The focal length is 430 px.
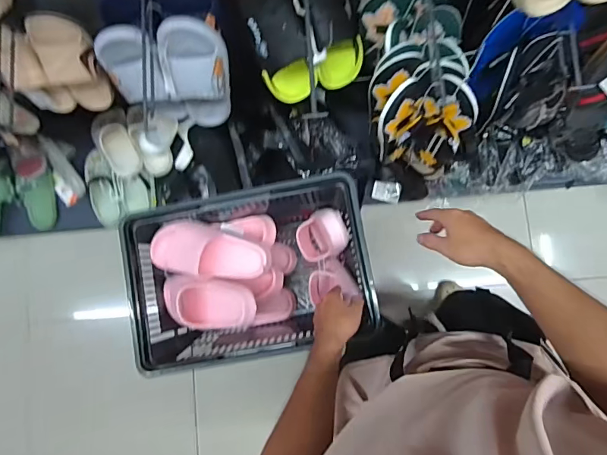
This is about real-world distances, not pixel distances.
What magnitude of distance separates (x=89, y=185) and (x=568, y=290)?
4.876 ft

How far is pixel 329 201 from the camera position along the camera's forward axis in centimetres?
95.3

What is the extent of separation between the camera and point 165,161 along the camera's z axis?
4.690 ft

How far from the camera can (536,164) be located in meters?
1.35

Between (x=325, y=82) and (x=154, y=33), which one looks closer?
(x=154, y=33)

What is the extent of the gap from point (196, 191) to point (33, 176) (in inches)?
24.70

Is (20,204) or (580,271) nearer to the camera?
(20,204)

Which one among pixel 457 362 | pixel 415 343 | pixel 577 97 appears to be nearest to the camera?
pixel 457 362

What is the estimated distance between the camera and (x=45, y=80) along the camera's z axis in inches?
36.65

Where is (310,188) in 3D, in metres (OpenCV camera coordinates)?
(0.015, -0.081, 0.885)

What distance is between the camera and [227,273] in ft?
2.86

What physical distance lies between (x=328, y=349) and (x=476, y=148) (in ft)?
3.17

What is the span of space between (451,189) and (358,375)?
90.6 centimetres

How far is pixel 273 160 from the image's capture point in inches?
58.97

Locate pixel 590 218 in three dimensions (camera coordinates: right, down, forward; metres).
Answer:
(1.373, -0.045, 2.042)

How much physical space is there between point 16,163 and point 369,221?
4.867ft

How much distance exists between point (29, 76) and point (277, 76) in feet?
1.72

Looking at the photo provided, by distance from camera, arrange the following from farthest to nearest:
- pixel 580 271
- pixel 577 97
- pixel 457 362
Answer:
pixel 580 271
pixel 577 97
pixel 457 362

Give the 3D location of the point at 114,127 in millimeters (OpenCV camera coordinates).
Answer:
(-633, -338, 1435)

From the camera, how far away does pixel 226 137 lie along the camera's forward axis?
1.29 m

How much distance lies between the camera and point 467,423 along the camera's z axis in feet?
1.15

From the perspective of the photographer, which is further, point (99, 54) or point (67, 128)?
point (67, 128)

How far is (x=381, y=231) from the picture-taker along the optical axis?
2.09m
